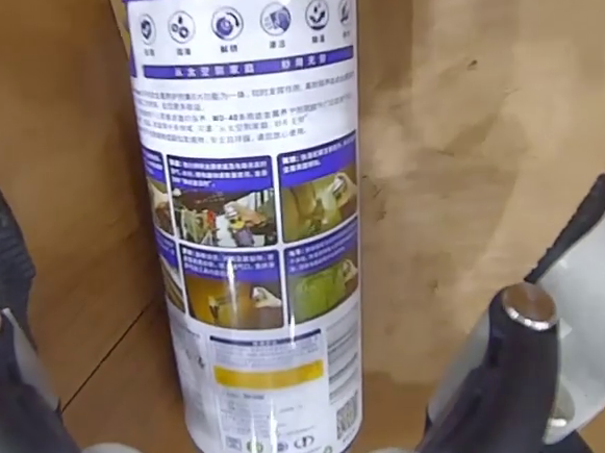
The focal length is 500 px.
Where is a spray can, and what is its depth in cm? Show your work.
Position in the image: (246, 172)
Endpoints: (140, 143), (359, 128)
Apparent size = √((359 − 140)² + (143 − 128)²) = 220 px
Physical size ≈ 5.8 cm
Distance from the camera = focal length × physical size / apparent size = 500 × 5.8 / 220 = 13.2 cm
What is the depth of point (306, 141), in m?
0.122
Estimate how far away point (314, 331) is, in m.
0.139
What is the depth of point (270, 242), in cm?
12.8
